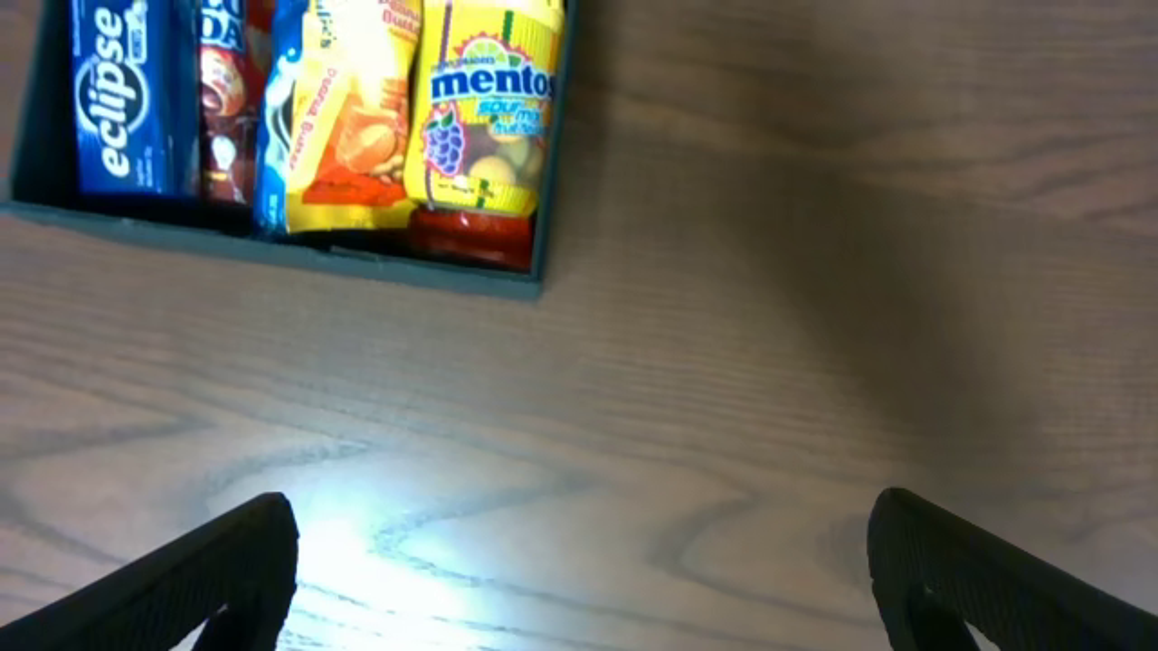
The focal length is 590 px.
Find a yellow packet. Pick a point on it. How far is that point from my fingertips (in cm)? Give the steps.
Where the fingertips would meet: pixel (572, 538), depth ≈ 9.5 cm
Yellow packet: pixel (493, 38), depth ≈ 21.4 cm
Forward = object depth − fingertip depth = 21.4 − 9.5 = 11.9 cm
Right of the fingertips ≈ -2.9 cm
Down from the fingertips ≈ -13.9 cm
Straight-line distance = √(forward² + right² + down²) = √(11.9² + (-2.9)² + (-13.9)²) = 18.5 cm
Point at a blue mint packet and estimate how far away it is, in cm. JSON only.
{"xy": [134, 35], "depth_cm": 21.9}
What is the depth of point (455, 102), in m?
0.22
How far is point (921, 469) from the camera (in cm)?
31.3
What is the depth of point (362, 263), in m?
0.23
